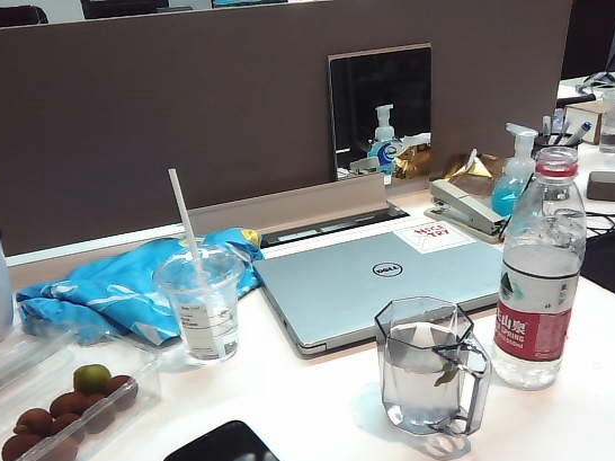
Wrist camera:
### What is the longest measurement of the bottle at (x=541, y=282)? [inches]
8.8 inches

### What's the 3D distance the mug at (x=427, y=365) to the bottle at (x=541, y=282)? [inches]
5.0 inches

